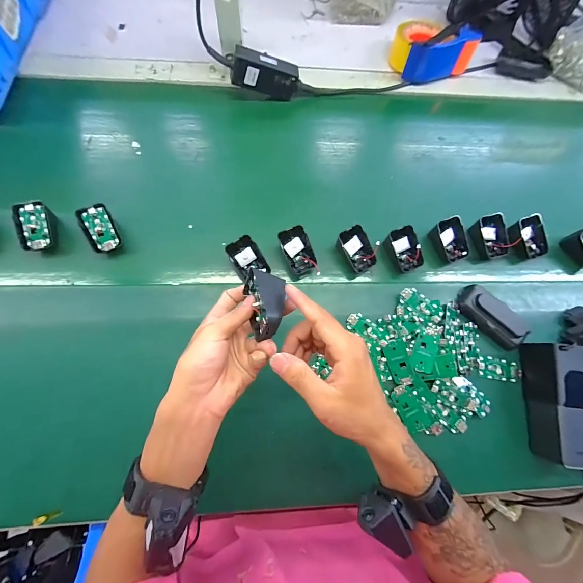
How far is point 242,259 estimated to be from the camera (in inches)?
16.82

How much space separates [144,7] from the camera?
60.5cm

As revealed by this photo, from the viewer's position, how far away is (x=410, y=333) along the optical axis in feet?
1.391

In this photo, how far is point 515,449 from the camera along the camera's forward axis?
41.0 centimetres

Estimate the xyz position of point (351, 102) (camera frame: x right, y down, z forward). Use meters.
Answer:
(0.124, -0.390, 0.587)

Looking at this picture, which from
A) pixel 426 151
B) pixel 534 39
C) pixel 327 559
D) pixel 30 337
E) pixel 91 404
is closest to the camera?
pixel 327 559

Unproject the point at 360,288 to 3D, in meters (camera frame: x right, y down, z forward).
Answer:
(0.108, -0.005, 0.443)

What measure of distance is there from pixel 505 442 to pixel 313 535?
0.982ft

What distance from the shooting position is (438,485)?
10.40 inches

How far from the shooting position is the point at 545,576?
2.228ft

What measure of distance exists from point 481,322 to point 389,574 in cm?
33.7

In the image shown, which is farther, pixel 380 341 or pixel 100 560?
pixel 380 341

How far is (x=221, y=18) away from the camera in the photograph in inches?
18.29

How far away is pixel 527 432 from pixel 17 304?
0.754 metres

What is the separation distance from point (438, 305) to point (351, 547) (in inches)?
12.97

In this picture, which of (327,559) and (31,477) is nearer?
(327,559)

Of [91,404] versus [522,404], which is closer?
[522,404]

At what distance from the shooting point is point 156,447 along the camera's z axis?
255mm

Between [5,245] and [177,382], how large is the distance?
1.402 feet

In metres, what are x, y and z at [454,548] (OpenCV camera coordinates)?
(0.156, 0.244, 0.270)

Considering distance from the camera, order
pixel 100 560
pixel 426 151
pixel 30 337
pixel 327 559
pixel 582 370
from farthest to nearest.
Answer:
pixel 426 151 → pixel 30 337 → pixel 582 370 → pixel 327 559 → pixel 100 560

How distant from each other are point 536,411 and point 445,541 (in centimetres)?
25.2

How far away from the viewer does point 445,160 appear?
1.778 feet
